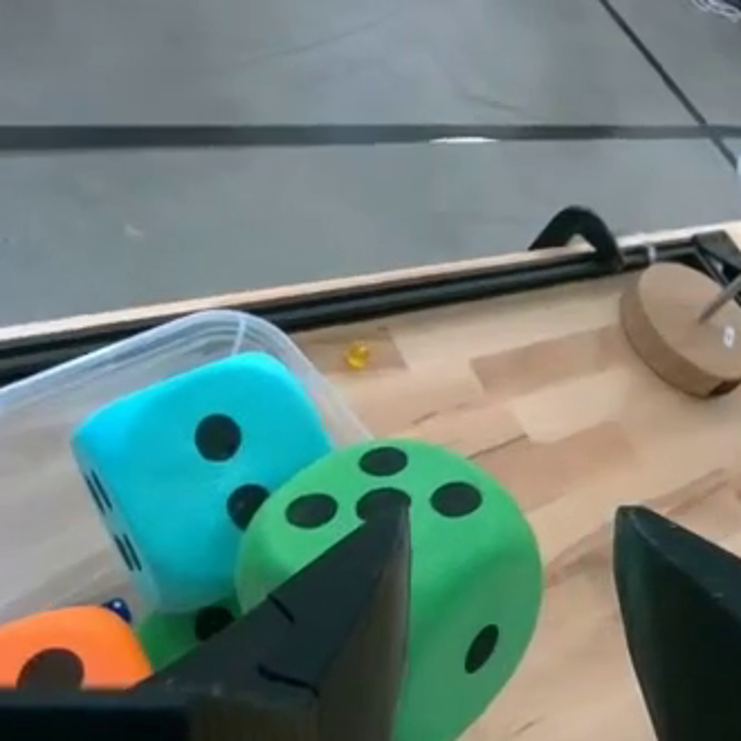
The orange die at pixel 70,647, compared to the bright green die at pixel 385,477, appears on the left side in the image.
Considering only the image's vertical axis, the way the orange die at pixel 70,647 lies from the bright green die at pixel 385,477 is down.
